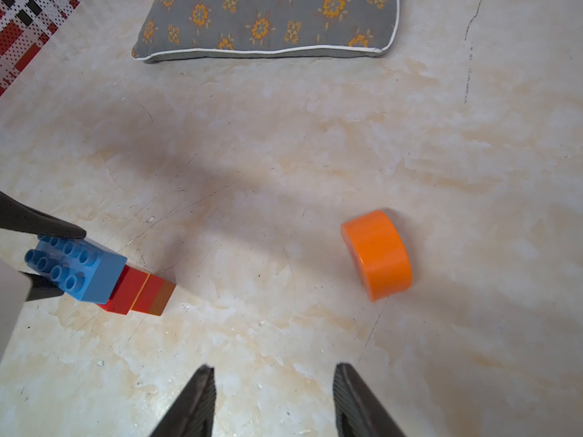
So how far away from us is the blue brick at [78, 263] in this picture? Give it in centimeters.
16.8 centimeters

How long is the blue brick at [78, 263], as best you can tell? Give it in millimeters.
58 millimeters

